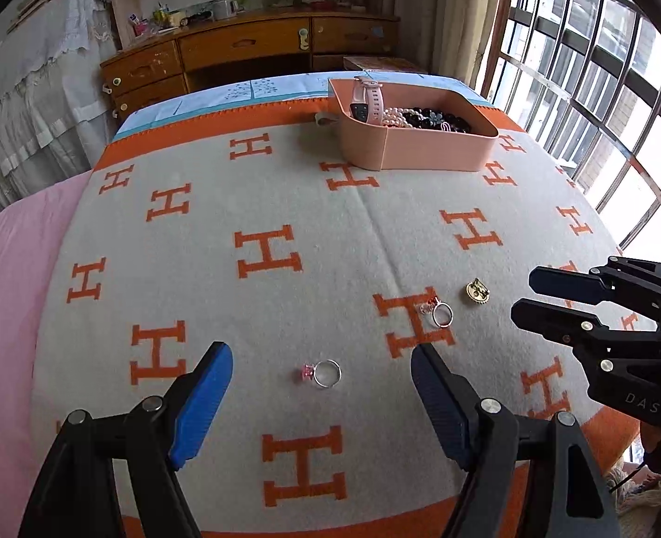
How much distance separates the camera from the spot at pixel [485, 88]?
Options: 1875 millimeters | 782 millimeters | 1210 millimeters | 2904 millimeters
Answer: 782 millimeters
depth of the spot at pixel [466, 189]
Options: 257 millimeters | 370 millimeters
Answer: 257 millimeters
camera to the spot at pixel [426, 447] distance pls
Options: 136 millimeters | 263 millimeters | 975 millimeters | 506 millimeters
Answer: 136 millimeters
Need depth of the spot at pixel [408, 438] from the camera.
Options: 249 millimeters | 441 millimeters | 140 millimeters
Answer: 140 millimeters
